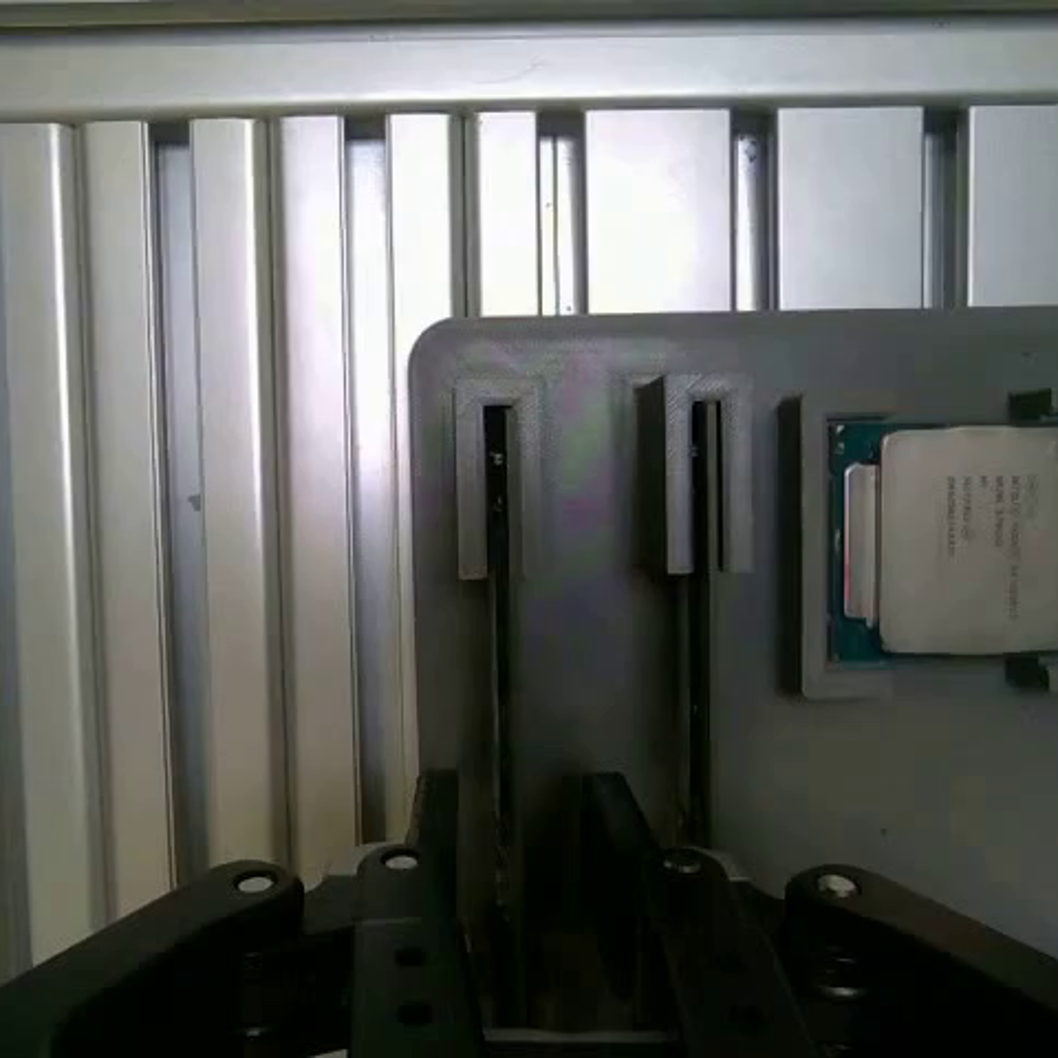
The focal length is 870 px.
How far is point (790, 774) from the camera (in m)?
0.175
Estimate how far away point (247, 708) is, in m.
0.186
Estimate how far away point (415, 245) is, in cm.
18.1
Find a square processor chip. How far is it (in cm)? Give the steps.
Position in the image: (968, 527)
Opposite edges: (968, 426), (972, 653)
Apparent size = √((972 − 968)² + (653 − 426)²) = 227 px
Actual size ≈ 4.2 cm
Distance from the camera = focal length × actual size / apparent size = 870 × 4.2 / 227 = 16.1 cm
